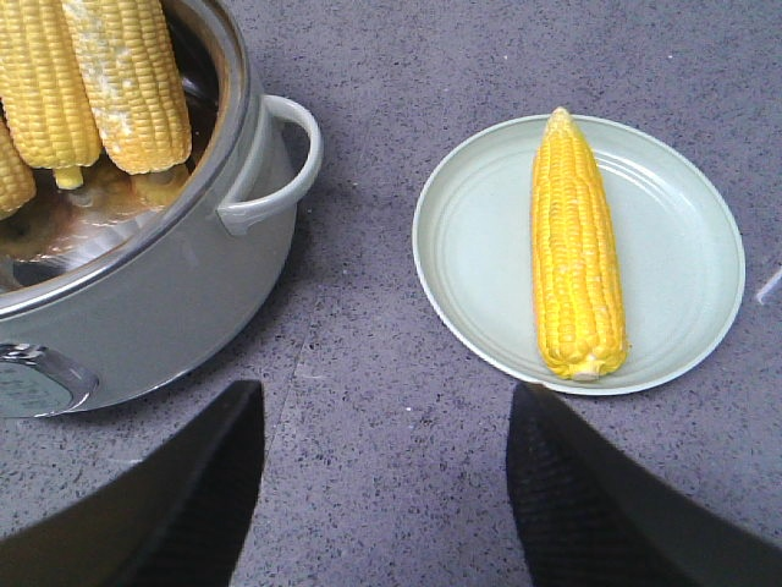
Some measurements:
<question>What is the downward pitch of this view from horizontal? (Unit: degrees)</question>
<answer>About 63 deg</answer>
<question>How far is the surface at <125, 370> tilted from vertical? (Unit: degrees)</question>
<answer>About 4 deg</answer>
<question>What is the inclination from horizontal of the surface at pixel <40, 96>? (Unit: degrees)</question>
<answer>About 48 deg</answer>
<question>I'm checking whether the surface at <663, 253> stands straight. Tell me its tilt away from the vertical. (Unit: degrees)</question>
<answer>About 77 deg</answer>
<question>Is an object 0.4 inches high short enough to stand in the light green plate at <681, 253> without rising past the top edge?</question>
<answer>Yes</answer>
